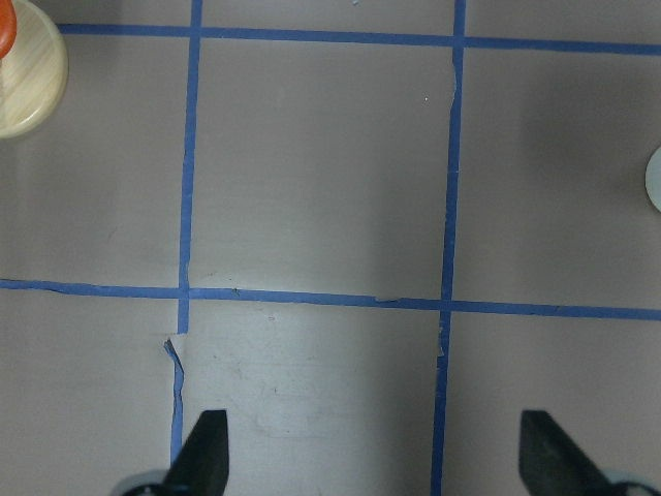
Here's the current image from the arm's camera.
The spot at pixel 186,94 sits forty-four centimetres from the camera.
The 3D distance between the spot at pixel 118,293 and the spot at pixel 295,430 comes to twenty-one centimetres.
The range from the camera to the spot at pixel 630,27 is forty-three centimetres.
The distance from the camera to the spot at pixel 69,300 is forty-four centimetres.
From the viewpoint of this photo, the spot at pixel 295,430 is forty-four centimetres away.
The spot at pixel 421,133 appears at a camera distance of forty-three centimetres.
